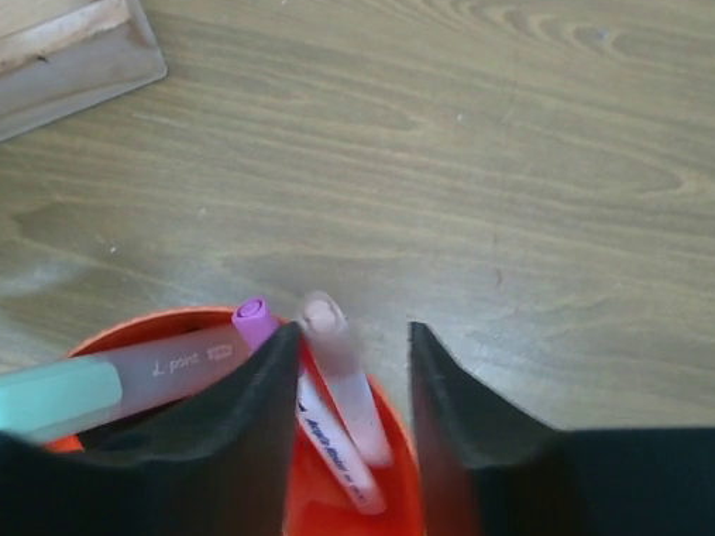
Along the camera's viewing axis, the spot at (590, 477) is 0.033 m out.
Along the camera's viewing axis, the spot at (698, 199) is 0.301 m out.
Along the camera's viewing axis, the spot at (570, 57) is 0.310 m out.
Along the camera's viewing axis, the spot at (387, 303) is 0.287 m out.
Along the camera's viewing axis, the spot at (549, 58) is 0.310 m out.
Along the camera's viewing axis, the spot at (409, 150) is 0.299 m out.
The spot at (549, 58) lies at a distance from the spot at (570, 57) of about 0.013 m.
